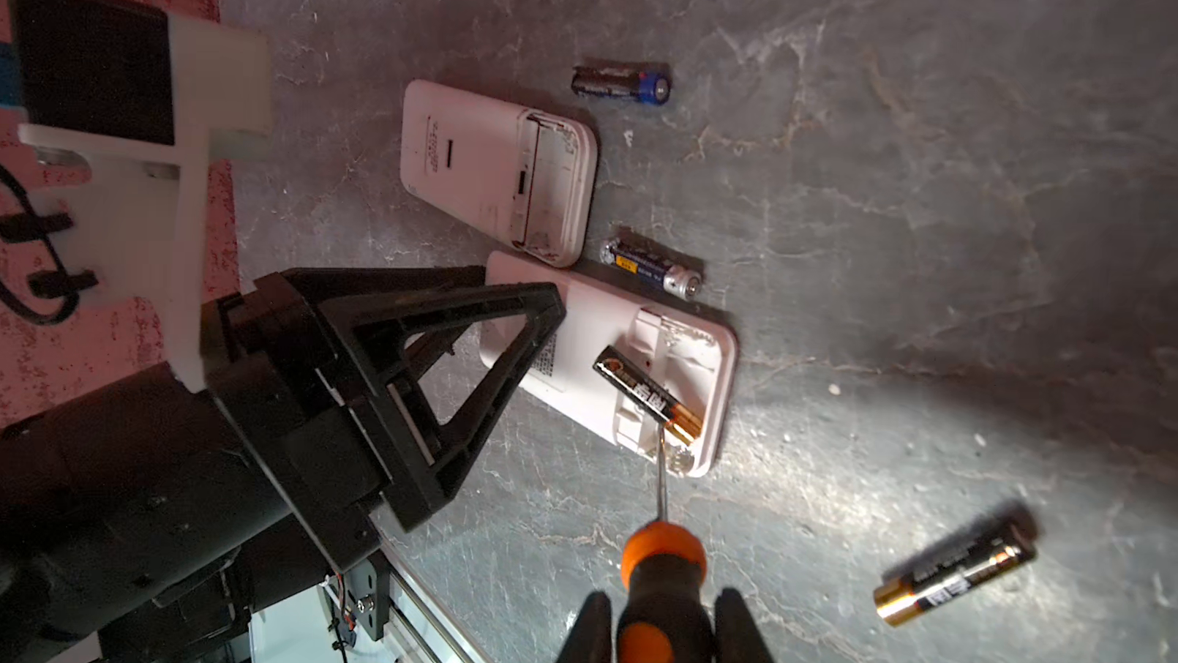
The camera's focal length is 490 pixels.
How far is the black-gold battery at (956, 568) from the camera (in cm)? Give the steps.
Real span ~ 4.4 cm
Edge pixels: (876, 609), (1027, 533)
Span in pixels = sqrt((1027 - 876)**2 + (609 - 533)**2) = 169 px
Distance = focal length * real span / span in pixels = 490 * 4.4 / 169 = 12.8 cm
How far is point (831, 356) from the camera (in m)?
0.15
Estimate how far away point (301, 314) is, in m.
0.15
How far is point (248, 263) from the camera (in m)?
0.51
